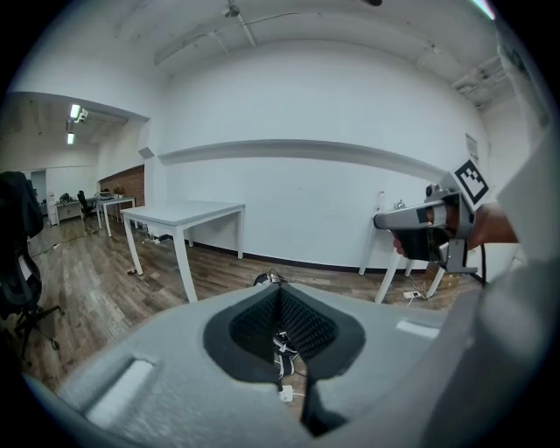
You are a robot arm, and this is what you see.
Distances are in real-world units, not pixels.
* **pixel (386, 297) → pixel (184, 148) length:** 3.11 metres
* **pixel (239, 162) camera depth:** 1.53 metres
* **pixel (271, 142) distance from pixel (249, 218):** 0.95 metres
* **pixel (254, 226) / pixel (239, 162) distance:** 0.83 metres
